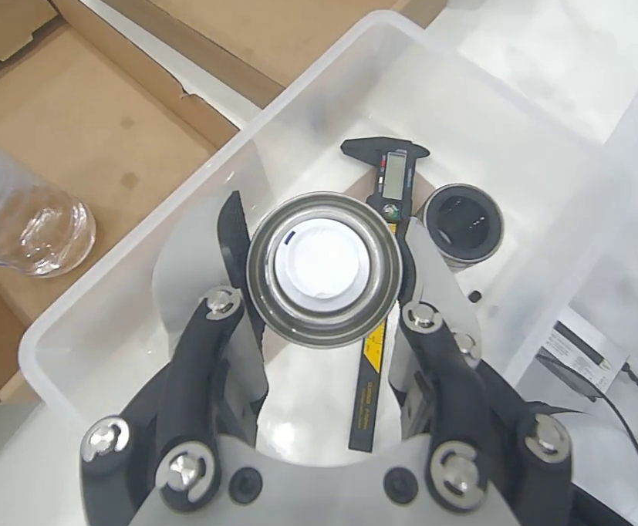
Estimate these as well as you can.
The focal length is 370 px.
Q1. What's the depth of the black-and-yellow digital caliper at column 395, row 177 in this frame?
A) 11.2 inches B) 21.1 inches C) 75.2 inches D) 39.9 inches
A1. A

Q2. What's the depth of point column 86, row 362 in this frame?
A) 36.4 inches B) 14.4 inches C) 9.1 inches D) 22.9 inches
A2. C

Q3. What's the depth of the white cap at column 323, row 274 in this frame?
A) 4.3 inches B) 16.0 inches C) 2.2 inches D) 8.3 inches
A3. A

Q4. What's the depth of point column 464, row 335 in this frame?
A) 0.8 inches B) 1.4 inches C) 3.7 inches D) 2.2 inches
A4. C

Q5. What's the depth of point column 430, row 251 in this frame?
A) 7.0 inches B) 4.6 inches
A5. B

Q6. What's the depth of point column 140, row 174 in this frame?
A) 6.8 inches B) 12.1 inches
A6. B

